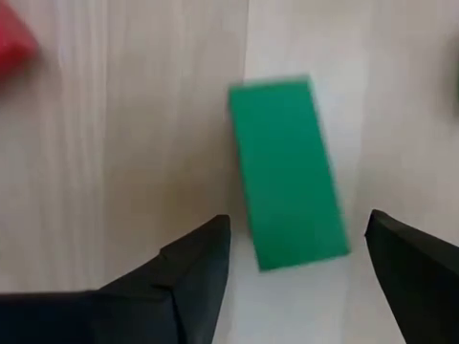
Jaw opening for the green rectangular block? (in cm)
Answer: 2.8 centimeters
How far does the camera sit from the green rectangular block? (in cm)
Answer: 10.0 centimeters
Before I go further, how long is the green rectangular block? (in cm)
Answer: 6.3 centimeters
